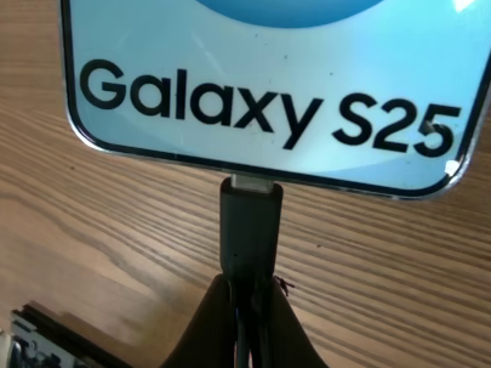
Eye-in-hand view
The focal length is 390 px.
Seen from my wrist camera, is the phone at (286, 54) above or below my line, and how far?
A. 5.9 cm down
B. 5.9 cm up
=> B
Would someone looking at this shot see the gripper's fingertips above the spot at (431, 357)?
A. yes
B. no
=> A
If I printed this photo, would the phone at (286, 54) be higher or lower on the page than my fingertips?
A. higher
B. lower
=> A
